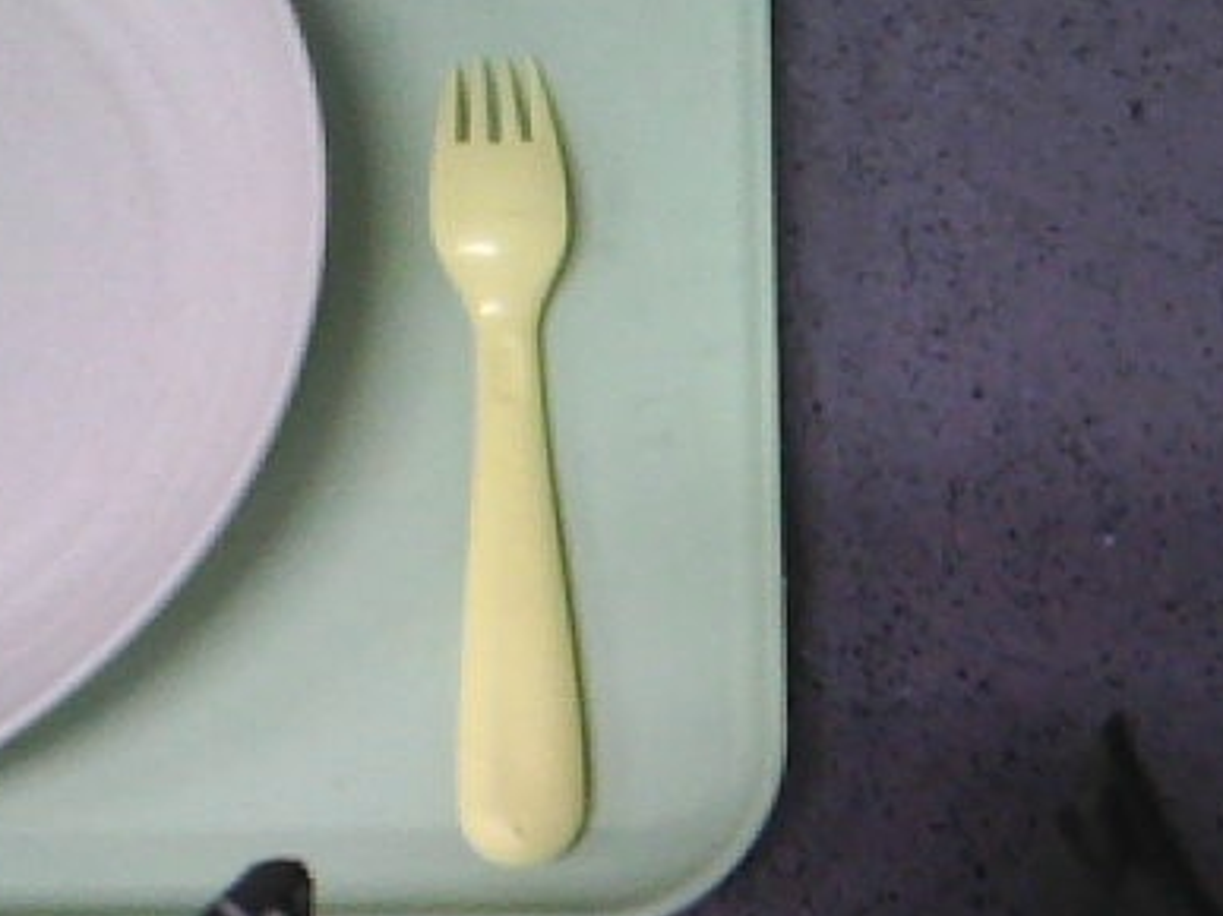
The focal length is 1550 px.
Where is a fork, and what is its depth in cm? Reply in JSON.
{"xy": [494, 165], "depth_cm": 29.8}
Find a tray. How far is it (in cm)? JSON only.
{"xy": [276, 718], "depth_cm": 28.3}
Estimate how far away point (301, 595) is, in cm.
28.8
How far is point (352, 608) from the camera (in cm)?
28.7
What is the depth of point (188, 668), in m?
0.29
